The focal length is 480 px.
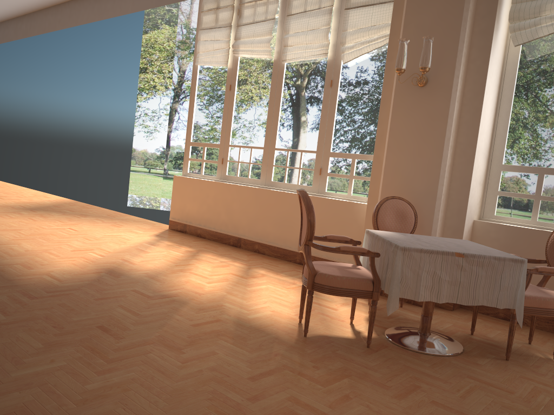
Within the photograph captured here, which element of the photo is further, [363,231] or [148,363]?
[363,231]

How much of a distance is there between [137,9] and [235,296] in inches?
250

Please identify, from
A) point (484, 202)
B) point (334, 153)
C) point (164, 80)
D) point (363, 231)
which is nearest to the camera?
point (484, 202)

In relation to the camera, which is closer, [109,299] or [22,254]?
[109,299]

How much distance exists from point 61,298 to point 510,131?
3.85 meters

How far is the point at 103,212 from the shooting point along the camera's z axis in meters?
8.15

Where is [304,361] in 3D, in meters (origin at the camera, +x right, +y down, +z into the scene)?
(0.15, 0.82, 2.64)

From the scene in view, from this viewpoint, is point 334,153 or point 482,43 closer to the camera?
point 482,43

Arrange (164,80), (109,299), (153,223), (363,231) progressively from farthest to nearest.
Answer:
(164,80), (153,223), (363,231), (109,299)

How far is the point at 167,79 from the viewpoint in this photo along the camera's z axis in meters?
12.7

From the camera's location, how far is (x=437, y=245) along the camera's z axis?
3.00m

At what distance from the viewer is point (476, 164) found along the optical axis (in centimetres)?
408

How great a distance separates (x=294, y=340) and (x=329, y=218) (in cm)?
242

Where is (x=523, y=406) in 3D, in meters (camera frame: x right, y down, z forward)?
(1.23, 0.96, 2.40)

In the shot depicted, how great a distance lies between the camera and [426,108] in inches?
164

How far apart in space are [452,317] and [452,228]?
2.48ft

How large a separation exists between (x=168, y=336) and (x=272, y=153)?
3.57 meters

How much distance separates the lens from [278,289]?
421 centimetres

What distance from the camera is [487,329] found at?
371 cm

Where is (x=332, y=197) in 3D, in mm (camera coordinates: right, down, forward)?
(629, -178, 5387)

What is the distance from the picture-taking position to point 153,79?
12.7 metres

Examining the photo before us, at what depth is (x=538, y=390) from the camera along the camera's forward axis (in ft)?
8.60

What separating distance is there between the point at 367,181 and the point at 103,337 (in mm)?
3289
